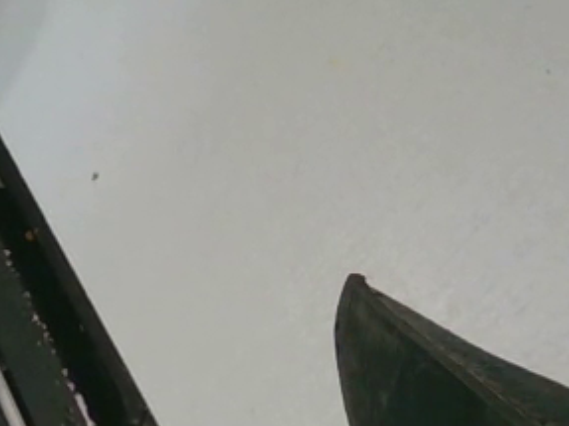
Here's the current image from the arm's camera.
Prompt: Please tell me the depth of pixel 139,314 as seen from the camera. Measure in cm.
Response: 38.5 centimeters

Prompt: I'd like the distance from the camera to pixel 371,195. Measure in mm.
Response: 313 millimeters

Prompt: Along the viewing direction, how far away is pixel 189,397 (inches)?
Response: 14.3 inches

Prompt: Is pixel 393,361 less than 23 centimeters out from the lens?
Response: Yes

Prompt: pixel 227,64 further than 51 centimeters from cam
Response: No

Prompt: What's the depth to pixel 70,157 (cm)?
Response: 41.9 centimeters

